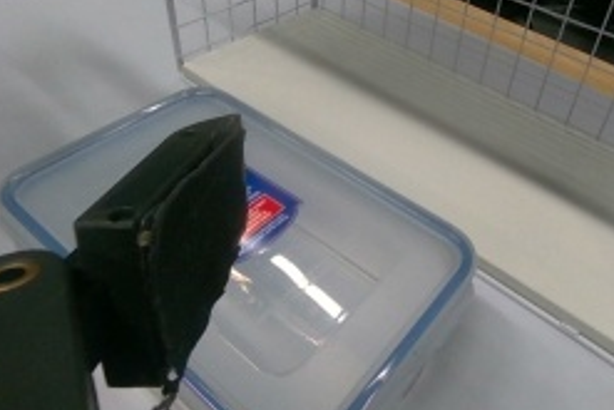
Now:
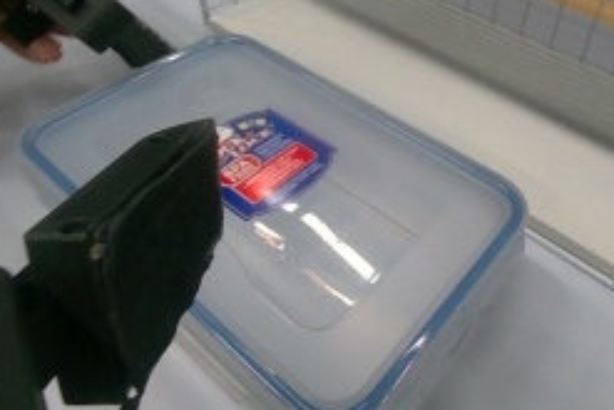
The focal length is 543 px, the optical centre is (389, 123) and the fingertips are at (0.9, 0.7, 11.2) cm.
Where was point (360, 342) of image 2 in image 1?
[323, 382]
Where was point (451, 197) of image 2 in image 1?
[408, 244]
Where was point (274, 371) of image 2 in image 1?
out of view
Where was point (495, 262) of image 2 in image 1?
[450, 302]
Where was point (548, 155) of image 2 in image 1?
[502, 201]
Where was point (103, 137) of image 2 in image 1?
[82, 190]
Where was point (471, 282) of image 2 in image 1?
[429, 319]
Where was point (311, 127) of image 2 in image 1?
[278, 180]
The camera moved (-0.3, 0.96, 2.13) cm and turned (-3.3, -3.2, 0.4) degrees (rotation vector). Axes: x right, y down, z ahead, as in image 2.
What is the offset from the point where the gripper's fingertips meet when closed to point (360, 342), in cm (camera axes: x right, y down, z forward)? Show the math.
Same point in image 1: (323, 382)
Lens distortion: small
Corrected for the turn = (323, 382) rotated by (3.3, 3.2, -0.4) degrees = (357, 344)
Disparity in x = 357 - 360 = -3 px, too small to triangulate
Depth by eye ~ 16.8 cm
Right of the camera = (x - centre x) * depth / focal length = (360 - 389) * 16.8 / 543 = -0.9 cm
Down from the camera = (y - centre y) * depth / focal length = (342 - 123) * 16.8 / 543 = 6.8 cm
From the fingertips = (right, down, depth) - fingertips = (-0.9, 6.8, 16.8) - (0.9, 0.7, 11.2) = (-1.8, 6.1, 5.6) cm
Between the fingers? no
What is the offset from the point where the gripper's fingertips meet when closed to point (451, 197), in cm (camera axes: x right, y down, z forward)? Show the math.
Same point in image 1: (408, 244)
Lens distortion: small
Corrected for the turn = (408, 244) rotated by (3.3, 3.2, -0.4) degrees = (439, 212)
Disparity in y = 212 - 197 = 15 px
Pixels from centre = 212 - 123 = 89 px
Depth = (focal length * move down - pixels from centre * move ahead) / disparity = (543 * 0.96 - 89 * 2.13) / 15 = (521.28 - 189.57) / 15 = 331.71 / 15 = 22.1 cm
Right of the camera = (x - centre x) * depth / focal length = (451 - 389) * 22.1 / 543 = 2.5 cm
Down from the camera = (y - centre y) * depth / focal length = (197 - 123) * 22.1 / 543 = 3.0 cm
From the fingertips = (right, down, depth) - fingertips = (2.5, 3.0, 22.1) - (0.9, 0.7, 11.2) = (1.6, 2.3, 10.9) cm
Between the fingers? no
